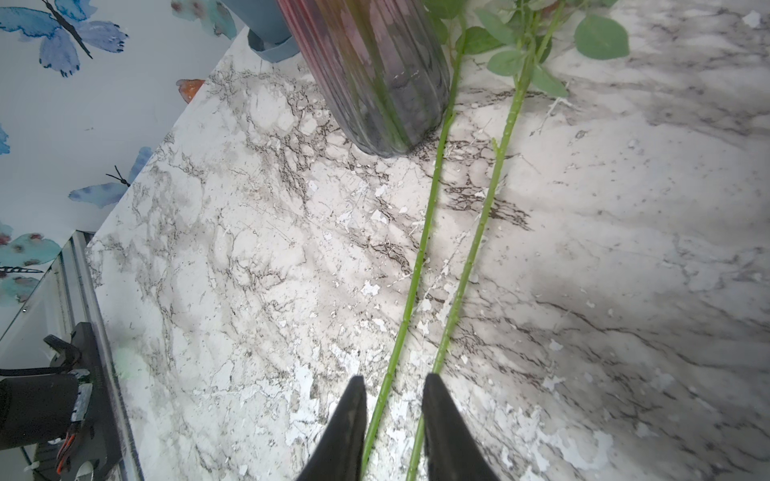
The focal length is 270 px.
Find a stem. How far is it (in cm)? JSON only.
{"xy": [458, 59], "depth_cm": 24.8}
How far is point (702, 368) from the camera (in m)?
0.137
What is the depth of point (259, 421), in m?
0.228
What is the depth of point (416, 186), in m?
0.235
